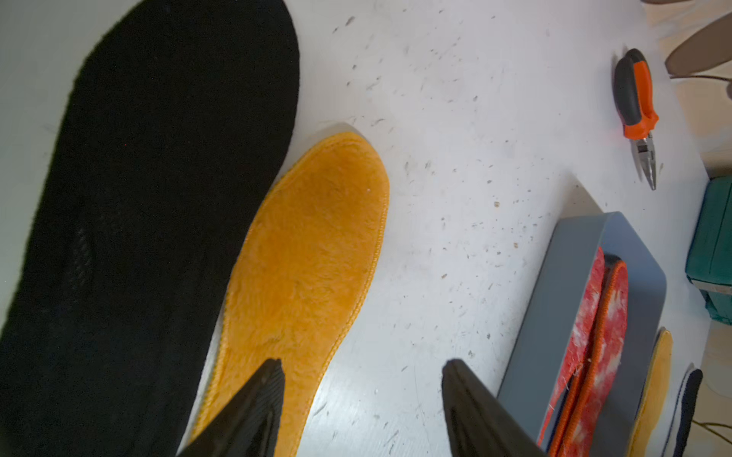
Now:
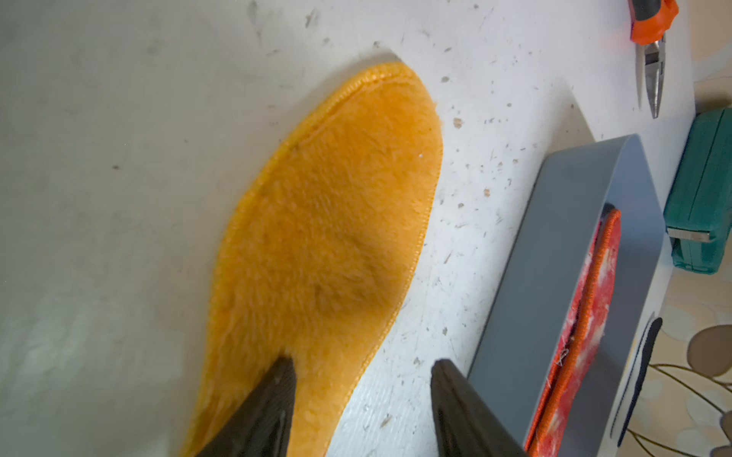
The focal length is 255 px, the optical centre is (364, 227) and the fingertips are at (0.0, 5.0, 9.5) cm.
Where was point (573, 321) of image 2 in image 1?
[586, 342]
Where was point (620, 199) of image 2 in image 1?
[621, 254]
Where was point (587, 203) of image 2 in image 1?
[581, 258]
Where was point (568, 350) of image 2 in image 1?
[583, 366]
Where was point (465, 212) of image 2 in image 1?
[501, 257]
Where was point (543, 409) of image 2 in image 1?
[568, 420]
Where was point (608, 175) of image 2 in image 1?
[596, 240]
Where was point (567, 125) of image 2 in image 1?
[574, 199]
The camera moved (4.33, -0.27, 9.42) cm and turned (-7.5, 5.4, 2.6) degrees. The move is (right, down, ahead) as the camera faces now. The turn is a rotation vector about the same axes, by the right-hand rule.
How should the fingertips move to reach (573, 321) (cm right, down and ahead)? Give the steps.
Same point in image 1: (586, 342)
Lens distortion: small
Without the rotation = (586, 342) rotated by (7.5, -5.4, -2.6) degrees = (542, 289)
Disparity in y = 289 − 321 = -32 px
Pixels from centre = 289 − 227 = 62 px
Depth = (focal length × move down − pixels from centre × move ahead) ÷ disparity = (255 × (-0.27) − 62 × 9.42) ÷ (-32) = (-68.85 − 584.04) ÷ (-32) = -652.89 ÷ (-32) = 20.4 cm
Right of the camera ≈ 16.7 cm
Down from the camera ≈ 7.1 cm
From the fingertips = (right, down, depth) − fingertips = (16.7, 7.1, 20.4) − (0.0, 5.0, 9.5) = (16.7, 2.1, 10.9) cm
Would closing now pinch that exact spot? no
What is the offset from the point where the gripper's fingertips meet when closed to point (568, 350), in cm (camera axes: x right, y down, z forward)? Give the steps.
Same point in image 1: (583, 366)
Lens distortion: small, but non-square pixels can throw off triangulation
Depth by eye ≈ 21.5 cm
Right of the camera ≈ 17.2 cm
Down from the camera ≈ 9.7 cm
From the fingertips = (right, down, depth) − fingertips = (17.2, 9.7, 21.5) − (0.0, 5.0, 9.5) = (17.2, 4.7, 12.0) cm
Would closing now pinch that exact spot? no
